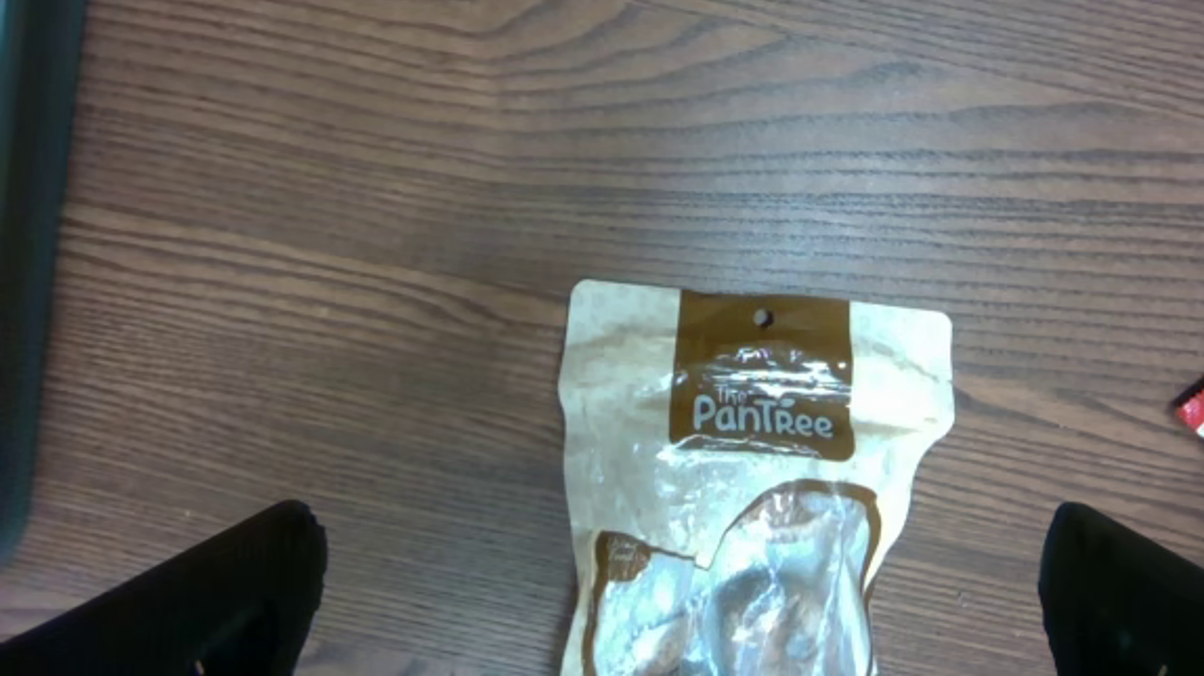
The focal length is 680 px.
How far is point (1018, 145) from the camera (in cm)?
27.6
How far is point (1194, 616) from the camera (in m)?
0.065
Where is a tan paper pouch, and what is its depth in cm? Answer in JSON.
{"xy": [758, 444], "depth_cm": 25.4}
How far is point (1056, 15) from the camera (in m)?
0.273
